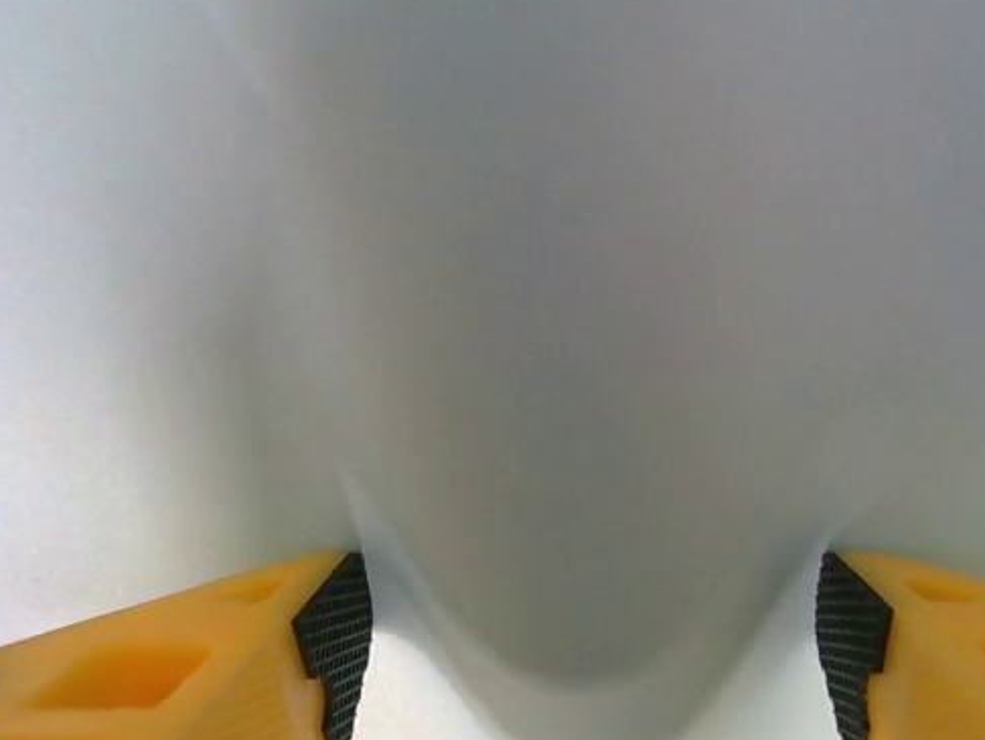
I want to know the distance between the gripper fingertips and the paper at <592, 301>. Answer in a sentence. I estimate 0.036 m.
